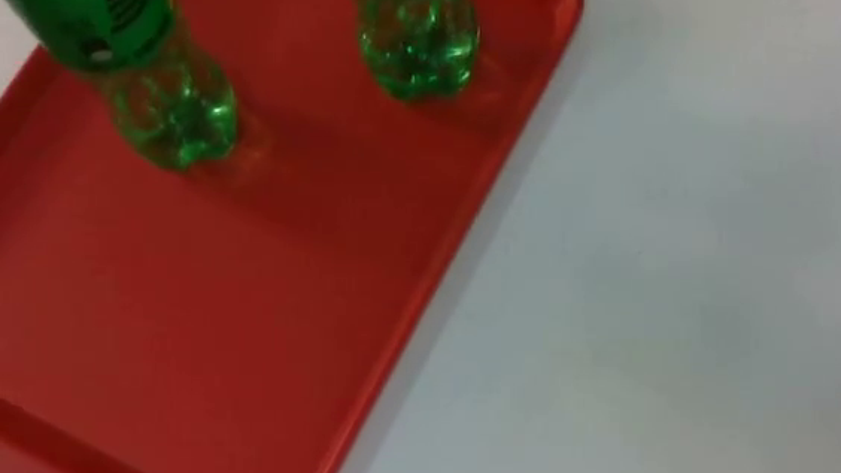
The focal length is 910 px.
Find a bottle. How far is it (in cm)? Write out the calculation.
Location: (111, 24)
Opposite edges: (89, 81), (175, 9)
Size in the image = sqrt((175 - 89)^2 + (81 - 9)^2) = 112 px
Physical size ≈ 4.8 cm
Depth = focal length * physical size / size in the image = 910 * 4.8 / 112 = 39.0 cm
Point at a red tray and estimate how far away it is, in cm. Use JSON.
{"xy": [206, 326], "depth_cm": 45.2}
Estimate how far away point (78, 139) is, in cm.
48.7
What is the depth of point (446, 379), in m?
0.439
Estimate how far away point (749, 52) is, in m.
0.477
